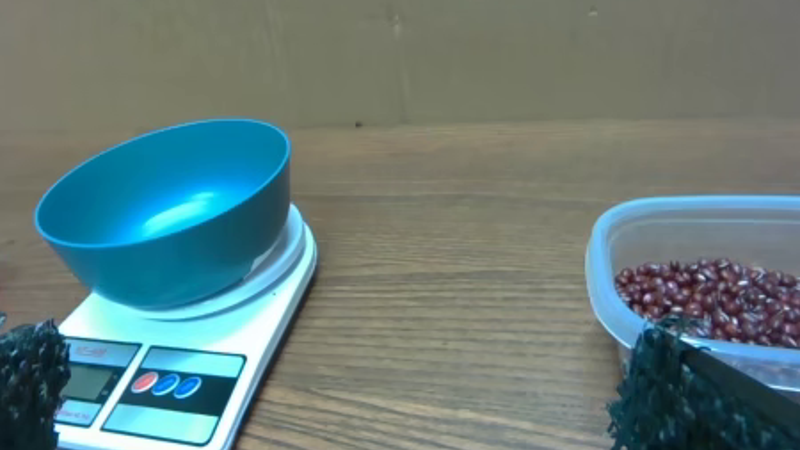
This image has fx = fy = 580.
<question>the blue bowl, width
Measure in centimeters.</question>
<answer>13.7</answer>
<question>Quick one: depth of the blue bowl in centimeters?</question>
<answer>32.0</answer>
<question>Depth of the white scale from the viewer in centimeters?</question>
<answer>33.6</answer>
